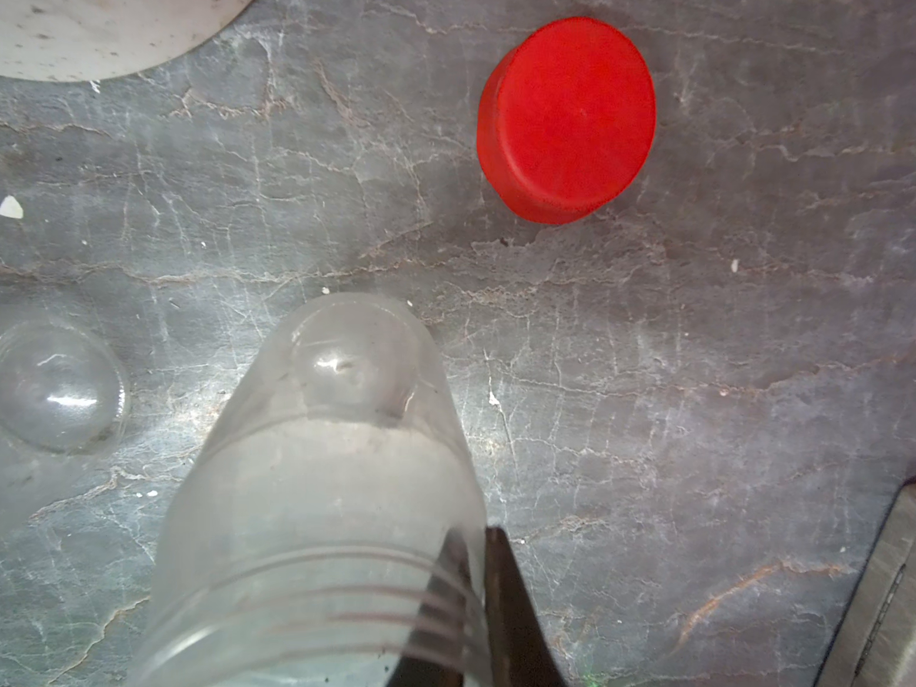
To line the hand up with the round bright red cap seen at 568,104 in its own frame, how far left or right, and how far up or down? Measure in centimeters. Right by 3.6 cm and up by 9.2 cm
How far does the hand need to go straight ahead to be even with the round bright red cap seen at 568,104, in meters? Approx. 0.106 m
